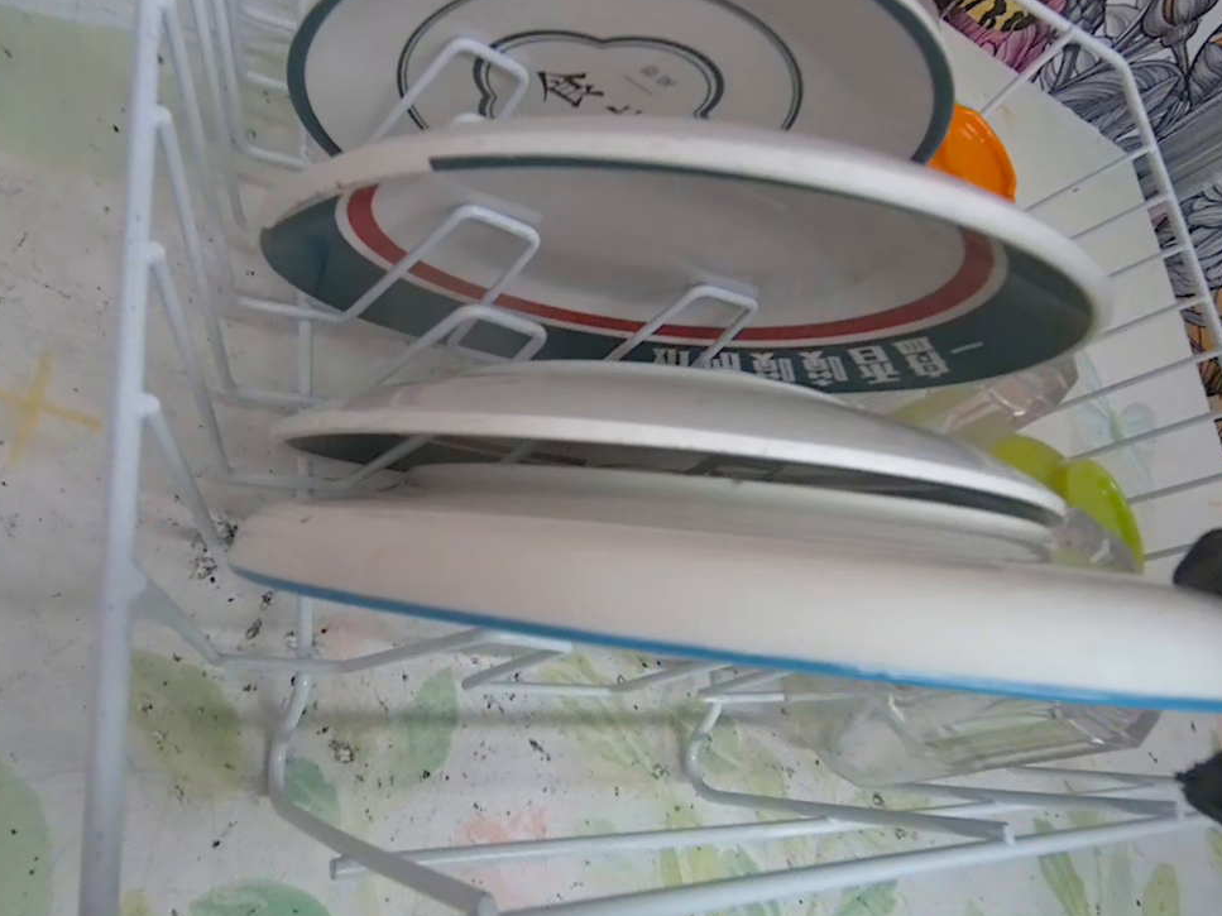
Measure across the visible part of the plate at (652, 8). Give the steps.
Real span ≈ 14.6 cm
Edge pixels: (300, 25), (939, 35)
Span in the image = √((939 - 300)² + (35 - 25)²) = 639 px
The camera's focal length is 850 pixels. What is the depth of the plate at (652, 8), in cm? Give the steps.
Distance from the camera = focal length · real span / span in the image = 850 · 14.6 / 639 = 19.4 cm
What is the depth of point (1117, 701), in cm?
10.5
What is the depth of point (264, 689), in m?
0.239
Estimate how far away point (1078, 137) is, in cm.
69.5
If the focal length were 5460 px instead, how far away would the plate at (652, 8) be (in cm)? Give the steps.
Distance from the camera = focal length · real span / span in the image = 5460 · 14.6 / 639 = 124.8 cm
